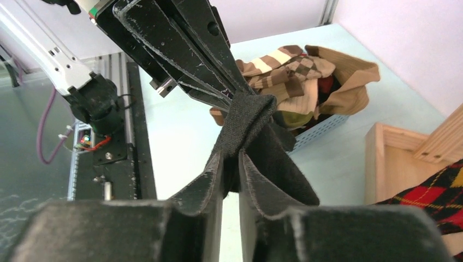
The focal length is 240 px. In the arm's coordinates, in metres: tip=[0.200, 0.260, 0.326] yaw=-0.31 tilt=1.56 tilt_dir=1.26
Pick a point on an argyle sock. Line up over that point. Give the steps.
Argyle sock: at (436, 196)
Going straight down, the gripper lands at: (230, 157)
Error right in the image: about 0.146 m
Error up in the image: about -0.013 m
Image right, in the arm's axes = (cos(yaw), sin(yaw)) = (cos(-0.31), sin(-0.31)) = (0.952, -0.305)
Image up, in the arm's axes = (-sin(yaw), cos(yaw)) = (0.305, 0.952)
Move = error right * image right + error up * image up = 0.146 * (0.952, -0.305) + (-0.013) * (0.305, 0.952) = (0.135, -0.057) m
Target = tip + move = (0.200, 0.260) + (0.135, -0.057) = (0.335, 0.203) m
Distance to move = sqrt(0.135^2 + (-0.057)^2) = 0.147 m
Lined up to begin with (within 0.02 m)? 0.147 >= 0.02, so no
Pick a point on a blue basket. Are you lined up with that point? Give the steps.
Blue basket: at (336, 119)
Going straight down, the gripper lands at: (230, 157)
Error right in the image: about 0.223 m
Error up in the image: about 0.254 m
Image right, in the arm's axes = (cos(yaw), sin(yaw)) = (cos(-0.31), sin(-0.31)) = (0.952, -0.305)
Image up, in the arm's axes = (-sin(yaw), cos(yaw)) = (0.305, 0.952)
Move = error right * image right + error up * image up = 0.223 * (0.952, -0.305) + 0.254 * (0.305, 0.952) = (0.290, 0.174) m
Target = tip + move = (0.200, 0.260) + (0.290, 0.174) = (0.490, 0.434) m
Distance to move = sqrt(0.290^2 + 0.174^2) = 0.338 m
Lined up (within 0.02 m)? 0.338 >= 0.02, so no
